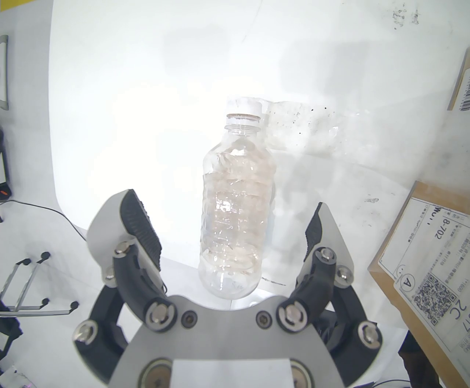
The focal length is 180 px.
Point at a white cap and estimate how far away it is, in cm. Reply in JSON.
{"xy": [242, 105], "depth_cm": 13.8}
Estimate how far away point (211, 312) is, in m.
0.061
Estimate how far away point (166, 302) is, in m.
0.062
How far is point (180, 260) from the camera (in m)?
0.248
